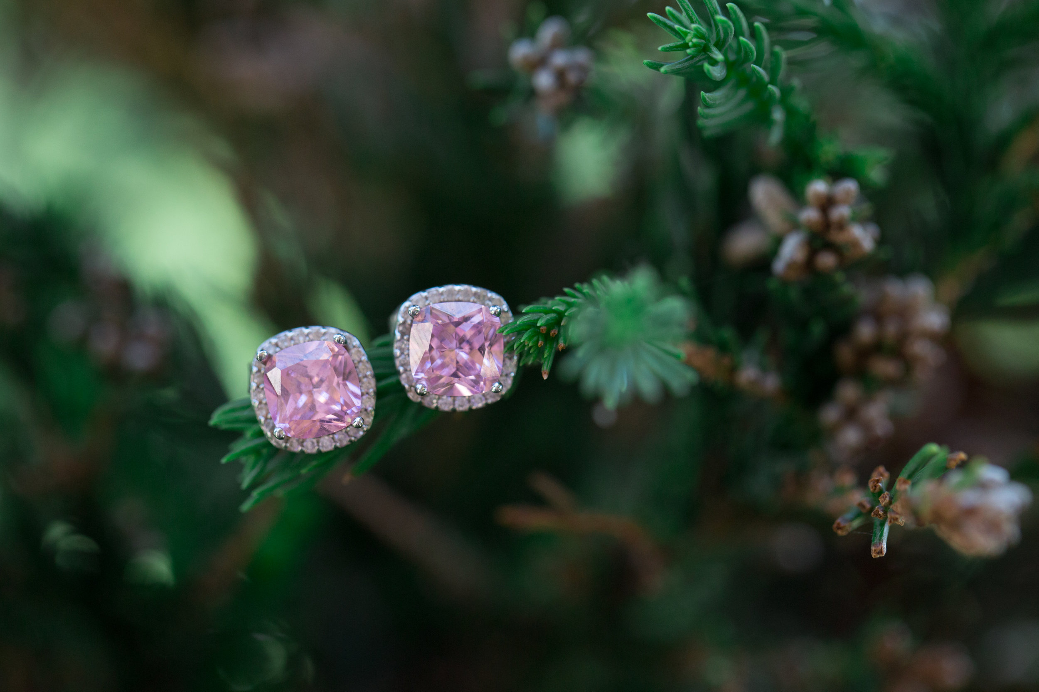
The distance between the camera and the stud earring at (313, 390) comes out to 75 mm.
Measured across, the silver setting at (362, 378) comes to 10 mm.
Width-wise, the stud earring at (313, 390) comes in at 10 mm.
